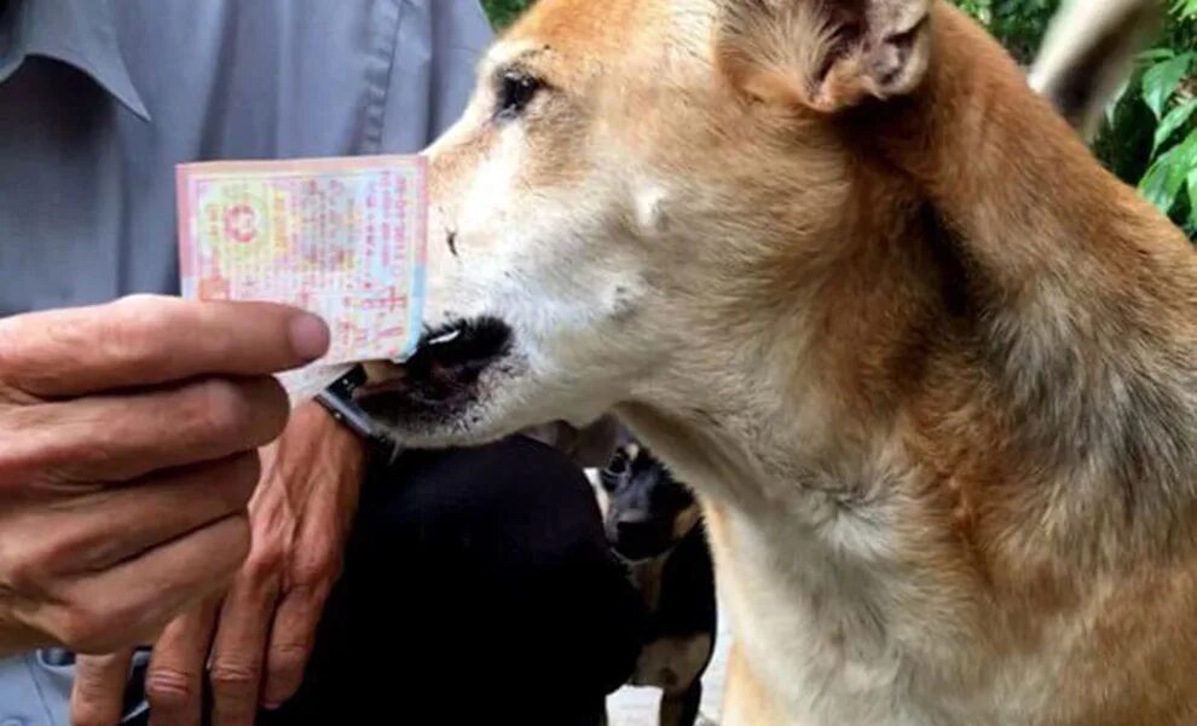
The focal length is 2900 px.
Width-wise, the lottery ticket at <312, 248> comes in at 7.0 centimeters.
